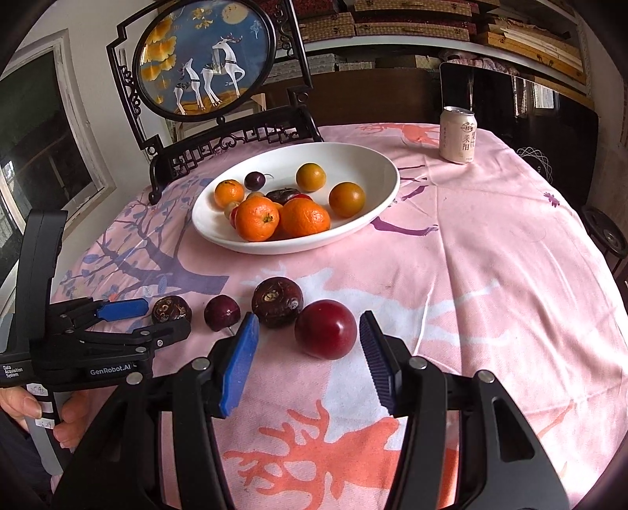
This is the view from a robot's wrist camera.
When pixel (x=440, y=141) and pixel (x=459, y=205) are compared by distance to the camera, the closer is pixel (x=459, y=205).
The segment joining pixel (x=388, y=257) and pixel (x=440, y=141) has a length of 275 mm.
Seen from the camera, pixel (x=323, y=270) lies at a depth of 209 mm.
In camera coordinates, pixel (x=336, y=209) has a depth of 236 mm.
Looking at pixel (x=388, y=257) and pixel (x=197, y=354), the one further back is pixel (x=388, y=257).
